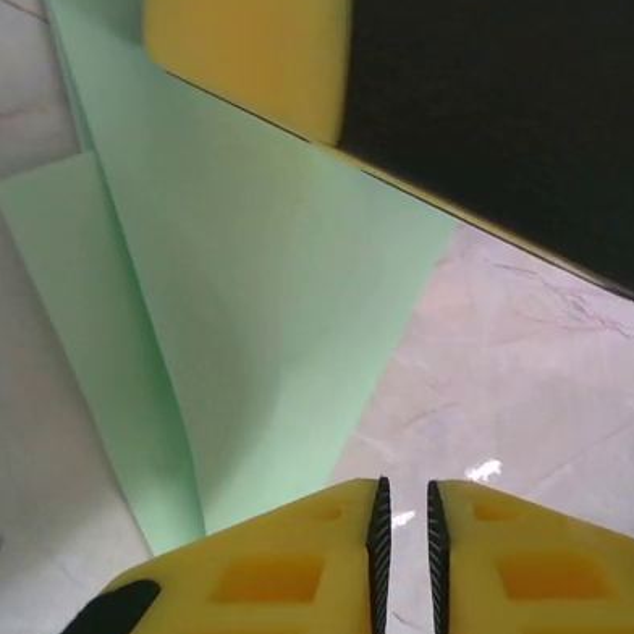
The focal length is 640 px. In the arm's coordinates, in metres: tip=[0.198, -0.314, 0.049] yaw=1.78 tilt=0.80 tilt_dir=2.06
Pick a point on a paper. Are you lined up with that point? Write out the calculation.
Paper: at (59, 209)
Where the gripper would land if lowered straight down: (277, 432)
Error right in the picture ≈ -0.031 m
Error up in the picture ≈ 0.045 m
Picture right, in the arm's axes = (cos(yaw), sin(yaw)) = (cos(1.78), sin(1.78)) = (-0.208, 0.978)
Picture up, in the arm's axes = (-sin(yaw), cos(yaw)) = (-0.978, -0.208)
Move = error right × picture right + error up × picture up = -0.031 × (-0.208, 0.978) + 0.045 × (-0.978, -0.208) = (-0.038, -0.040) m
Goal = tip + move = (0.198, -0.314) + (-0.038, -0.040) = (0.160, -0.354) m
Length of the move = √((-0.038)² + (-0.040)²) = 0.055 m
Lined up (within 0.02 m)? 0.055 ≥ 0.02, so no
